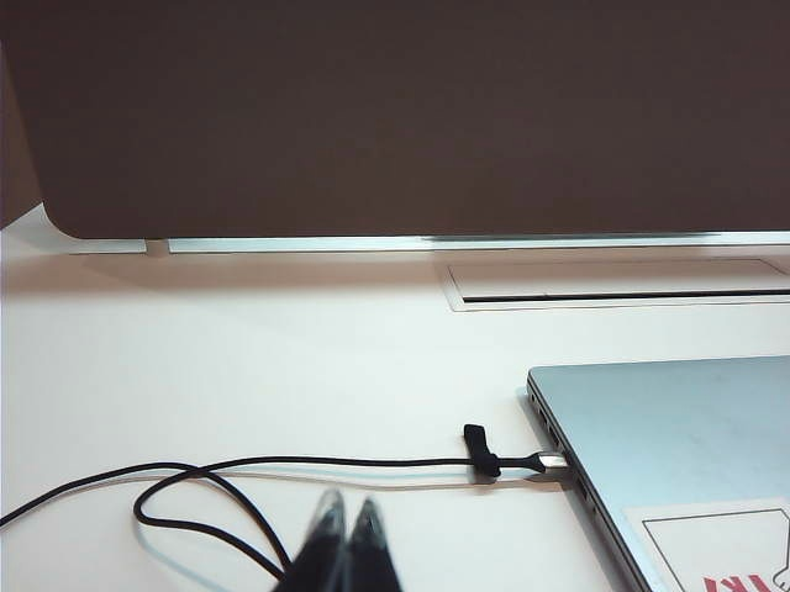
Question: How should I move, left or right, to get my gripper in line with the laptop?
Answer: right

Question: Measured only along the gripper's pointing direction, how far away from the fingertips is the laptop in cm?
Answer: approximately 18.2 cm

